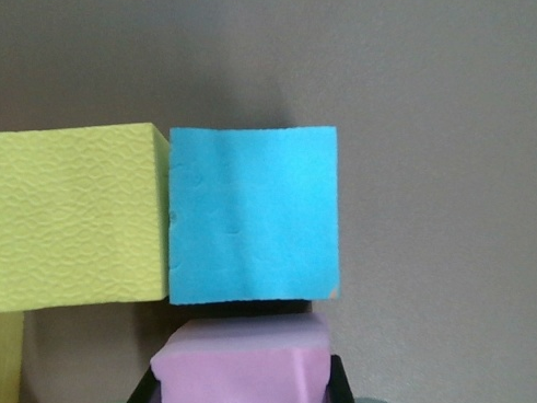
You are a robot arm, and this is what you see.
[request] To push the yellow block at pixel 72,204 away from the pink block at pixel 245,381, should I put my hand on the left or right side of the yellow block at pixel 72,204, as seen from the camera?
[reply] Right
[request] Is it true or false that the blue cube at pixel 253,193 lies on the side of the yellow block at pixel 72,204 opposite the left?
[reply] True
